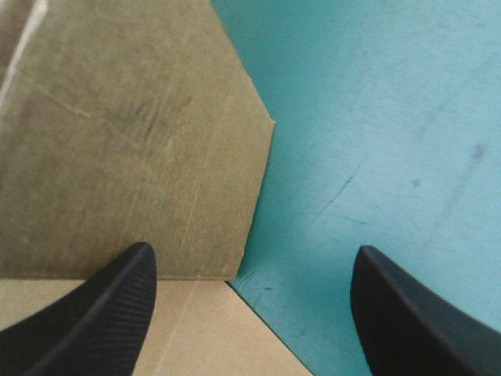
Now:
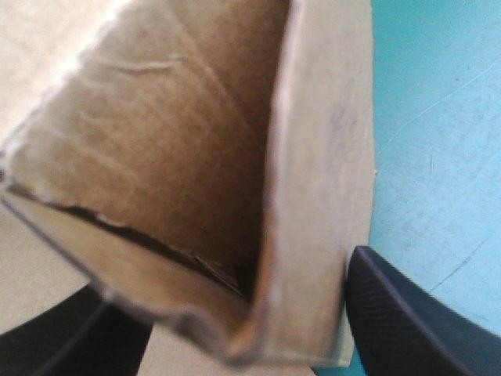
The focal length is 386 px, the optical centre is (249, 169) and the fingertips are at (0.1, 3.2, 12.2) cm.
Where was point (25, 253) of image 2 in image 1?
out of view
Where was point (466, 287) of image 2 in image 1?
[351, 201]
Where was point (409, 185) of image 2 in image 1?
[301, 124]
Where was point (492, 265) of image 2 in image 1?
[368, 181]
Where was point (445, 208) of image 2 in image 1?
[331, 139]
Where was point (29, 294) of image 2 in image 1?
out of view
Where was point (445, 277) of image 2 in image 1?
[334, 195]
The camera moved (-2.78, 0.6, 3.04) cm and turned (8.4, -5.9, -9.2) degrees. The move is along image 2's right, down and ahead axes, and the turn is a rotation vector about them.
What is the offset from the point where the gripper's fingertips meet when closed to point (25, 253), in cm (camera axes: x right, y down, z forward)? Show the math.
In image 1: out of view, so can't triangulate
Estimated depth ~ 27.9 cm
Right of the camera ~ -16.0 cm
Down from the camera ~ 6.0 cm
Offset = (right, down, depth) - fingertips = (-16.0, 6.0, 27.9) - (0.1, 3.2, 12.2) = (-16.1, 2.8, 15.7) cm
Between the fingers? no
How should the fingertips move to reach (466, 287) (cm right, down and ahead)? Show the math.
In image 1: (351, 201)
Lens distortion: small
Corrected for the turn = (351, 201) rotated by (-8.4, 5.9, 9.2) degrees = (387, 281)
Parallax in x = 387 - 466 = -79 px
Pixels from centre = 387 - 249 = 138 px
Depth = (focal length * move right - pixels from centre * move ahead) / parallax = (386 * (-2.78) - 138 * 3.04) / (-79) = (-1073.08 - 419.52) / (-79) = -1492.6 / (-79) = 18.9 cm
Right of the camera = (x - centre x) * depth / focal length = (466 - 249) * 18.9 / 386 = 10.6 cm
Down from the camera = (y - centre y) * depth / focal length = (287 - 169) * 18.9 / 386 = 5.8 cm
Offset = (right, down, depth) - fingertips = (10.6, 5.8, 18.9) - (0.1, 3.2, 12.2) = (10.5, 2.6, 6.7) cm
Between the fingers? no
